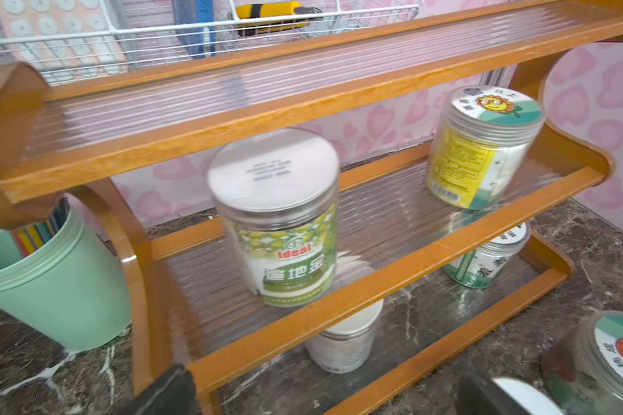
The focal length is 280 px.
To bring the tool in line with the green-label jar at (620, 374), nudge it right.
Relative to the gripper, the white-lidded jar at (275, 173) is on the left.
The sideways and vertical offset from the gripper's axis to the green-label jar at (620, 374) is 26.5 centimeters right and 13.5 centimeters down.
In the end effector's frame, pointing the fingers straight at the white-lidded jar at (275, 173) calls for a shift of 2.8 centimeters left and 3.8 centimeters up.
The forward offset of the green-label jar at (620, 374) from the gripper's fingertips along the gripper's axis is 9.9 centimeters.
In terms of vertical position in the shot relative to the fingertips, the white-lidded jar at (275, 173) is further up.
